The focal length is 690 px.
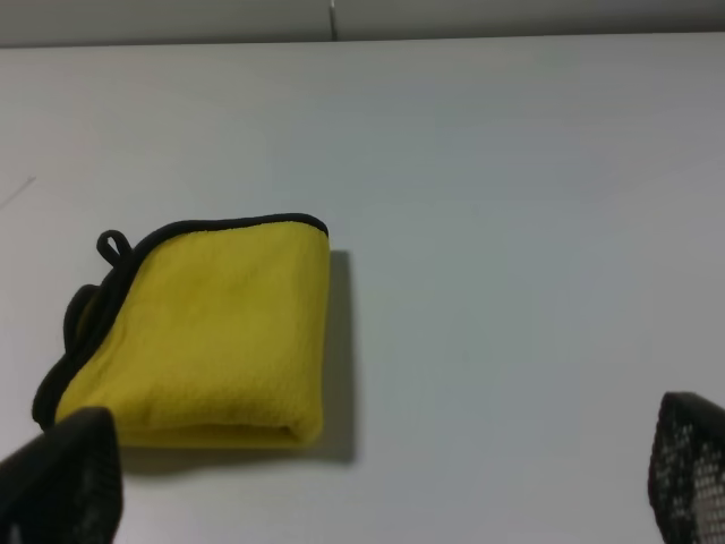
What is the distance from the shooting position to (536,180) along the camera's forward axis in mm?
523

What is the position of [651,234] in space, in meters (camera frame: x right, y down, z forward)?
(0.199, -0.027, 0.483)

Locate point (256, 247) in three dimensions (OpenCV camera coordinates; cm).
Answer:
(-6.9, -1.6, 43.8)

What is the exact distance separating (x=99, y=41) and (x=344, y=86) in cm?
25.7

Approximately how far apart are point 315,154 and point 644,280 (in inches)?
10.36

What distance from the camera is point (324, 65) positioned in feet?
2.068

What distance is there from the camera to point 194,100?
60.6cm

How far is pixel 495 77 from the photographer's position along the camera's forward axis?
0.605 m

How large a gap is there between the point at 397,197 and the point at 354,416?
183mm

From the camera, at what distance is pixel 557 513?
1.198ft

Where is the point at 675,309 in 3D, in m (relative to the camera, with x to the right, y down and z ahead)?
(0.197, 0.024, 0.443)

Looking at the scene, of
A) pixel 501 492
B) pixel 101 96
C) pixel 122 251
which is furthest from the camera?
pixel 101 96

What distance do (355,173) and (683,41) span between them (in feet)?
1.086

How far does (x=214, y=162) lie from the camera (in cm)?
55.5

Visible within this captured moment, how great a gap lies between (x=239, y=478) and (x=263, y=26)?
1.451ft

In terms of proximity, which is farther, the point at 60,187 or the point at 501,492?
the point at 60,187

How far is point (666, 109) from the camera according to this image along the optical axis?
22.30 inches

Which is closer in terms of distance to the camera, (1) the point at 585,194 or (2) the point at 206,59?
(1) the point at 585,194

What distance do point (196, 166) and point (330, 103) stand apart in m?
0.128

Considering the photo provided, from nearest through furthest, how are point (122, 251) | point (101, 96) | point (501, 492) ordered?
point (501, 492) → point (122, 251) → point (101, 96)

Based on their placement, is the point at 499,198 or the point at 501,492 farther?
the point at 499,198

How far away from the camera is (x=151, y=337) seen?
1.312ft

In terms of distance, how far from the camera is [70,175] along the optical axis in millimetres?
554
